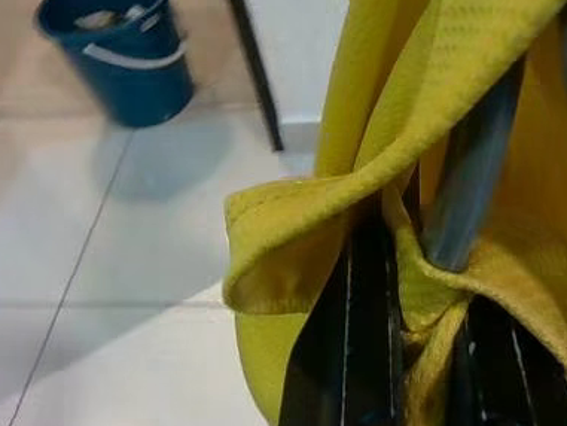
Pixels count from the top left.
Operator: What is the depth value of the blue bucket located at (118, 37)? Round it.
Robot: 115 cm
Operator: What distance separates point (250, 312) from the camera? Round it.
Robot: 10 cm
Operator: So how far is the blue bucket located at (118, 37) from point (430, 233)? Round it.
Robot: 117 cm
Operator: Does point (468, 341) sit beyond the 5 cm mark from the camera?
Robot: yes
